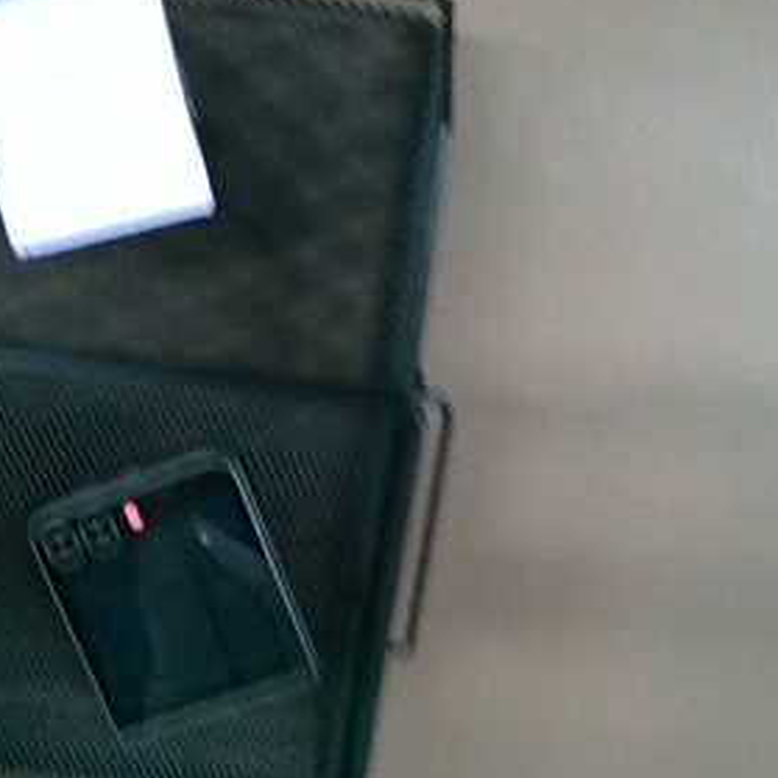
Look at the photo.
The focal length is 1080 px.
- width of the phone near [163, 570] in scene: 7.2 cm
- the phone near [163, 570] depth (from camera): 34.7 cm
